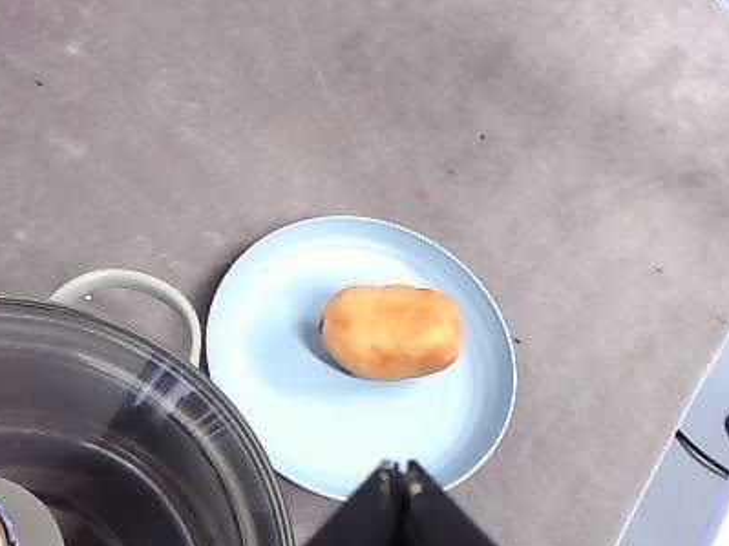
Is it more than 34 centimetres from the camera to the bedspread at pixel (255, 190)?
not in the image

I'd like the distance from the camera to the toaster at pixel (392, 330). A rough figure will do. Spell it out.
not in the image

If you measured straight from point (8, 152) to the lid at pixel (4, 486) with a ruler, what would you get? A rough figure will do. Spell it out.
thirty-three centimetres

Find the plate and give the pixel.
(296, 411)

